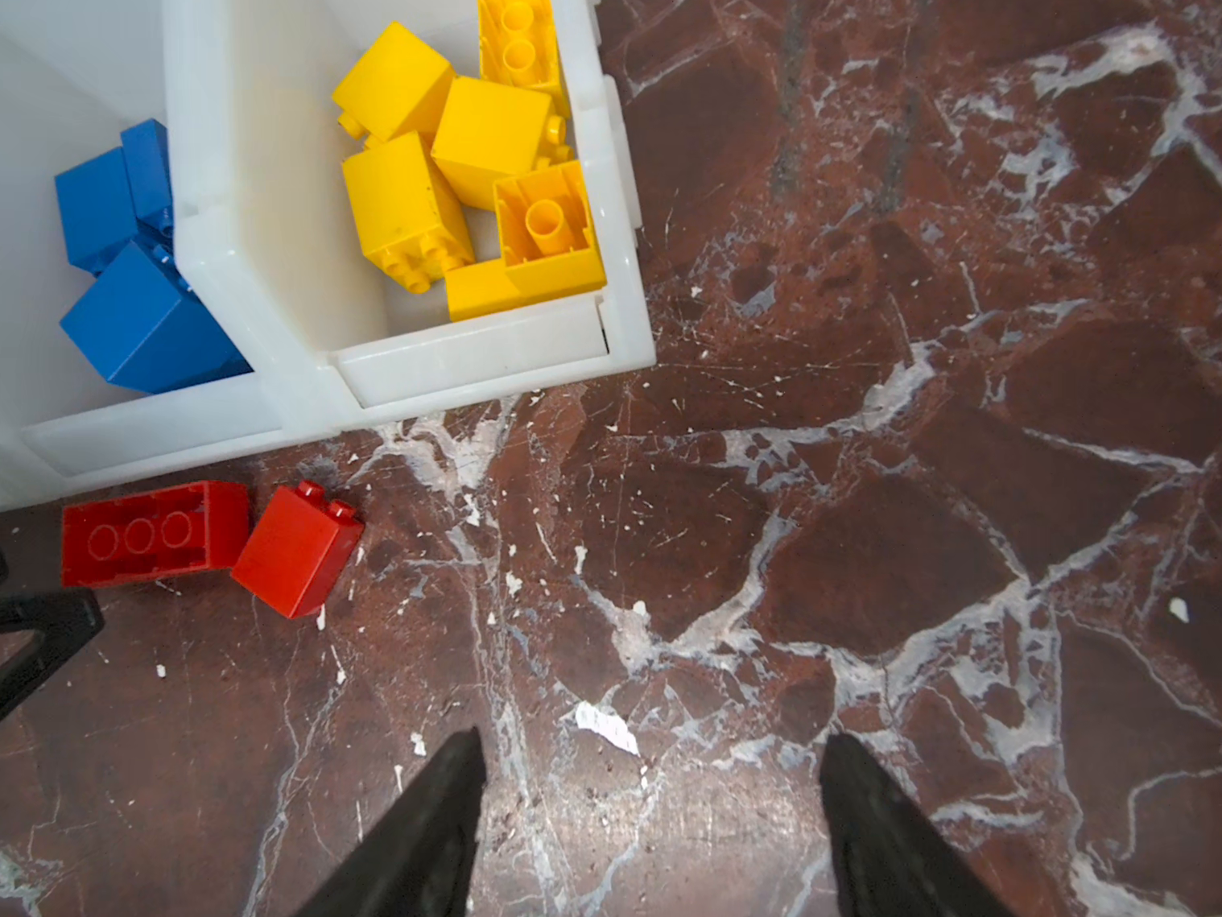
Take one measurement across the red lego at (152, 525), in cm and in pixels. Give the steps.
True size ≈ 3.2 cm
Opposite edges: (147, 493), (161, 578)
Size in pixels = sqrt((161 - 147)^2 + (578 - 493)^2) = 86 px
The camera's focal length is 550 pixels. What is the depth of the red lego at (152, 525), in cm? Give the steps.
Depth = focal length * true size / size in pixels = 550 * 3.2 / 86 = 20.5 cm
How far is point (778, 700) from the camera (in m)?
0.20
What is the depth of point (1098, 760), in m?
0.18
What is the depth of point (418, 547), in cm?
22.1
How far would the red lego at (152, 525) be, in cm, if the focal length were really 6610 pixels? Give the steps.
Depth = focal length * true size / size in pixels = 6610 * 3.2 / 86 = 246.0 cm
